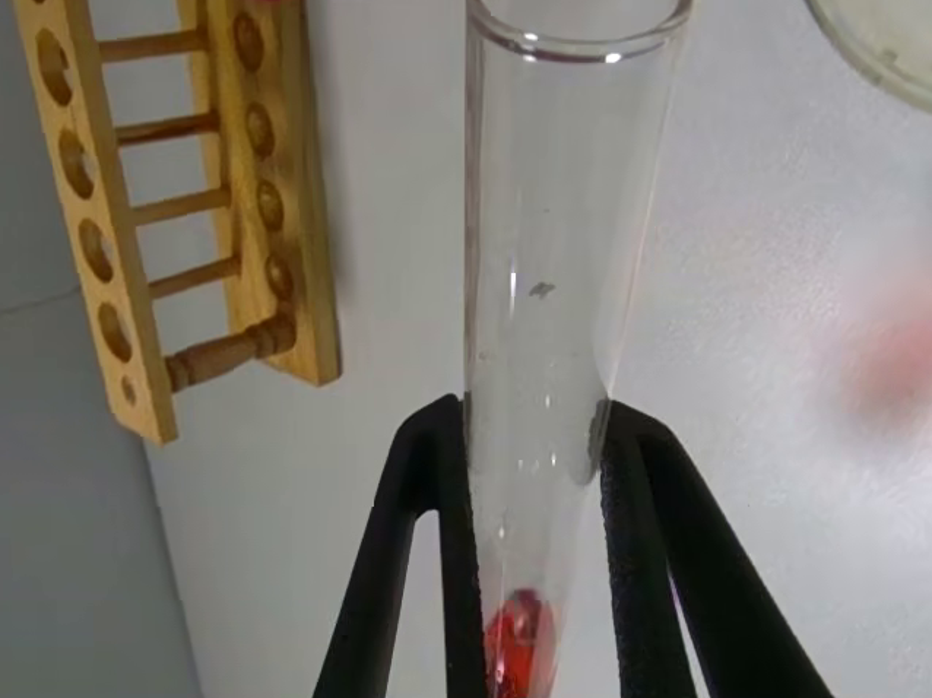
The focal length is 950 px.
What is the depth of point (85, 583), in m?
0.612
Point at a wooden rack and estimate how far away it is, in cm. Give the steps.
Location: (243, 45)
Endpoints: (60, 199), (316, 137)
Span in the image = sqrt((316 - 60)**2 + (199 - 137)**2) = 263 px
Physical span ~ 9.2 cm
Depth = focal length * physical span / span in the image = 950 * 9.2 / 263 = 33.2 cm
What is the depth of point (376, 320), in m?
0.369
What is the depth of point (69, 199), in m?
0.318
